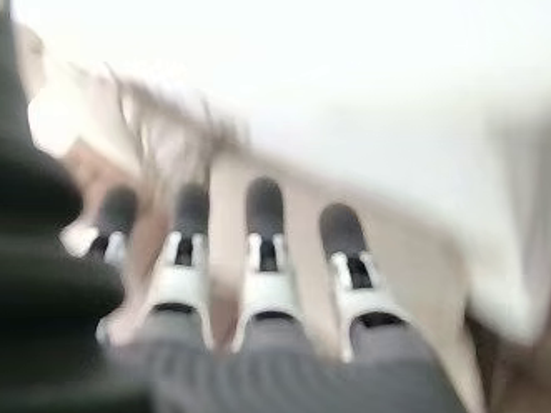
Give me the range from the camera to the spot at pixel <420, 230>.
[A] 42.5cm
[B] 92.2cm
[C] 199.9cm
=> B
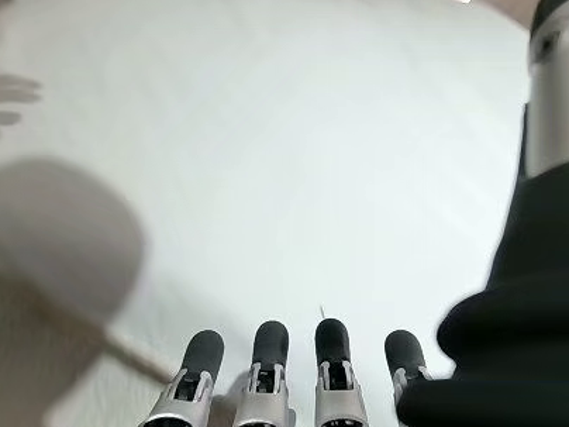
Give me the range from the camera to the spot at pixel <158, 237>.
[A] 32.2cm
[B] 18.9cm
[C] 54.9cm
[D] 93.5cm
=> A
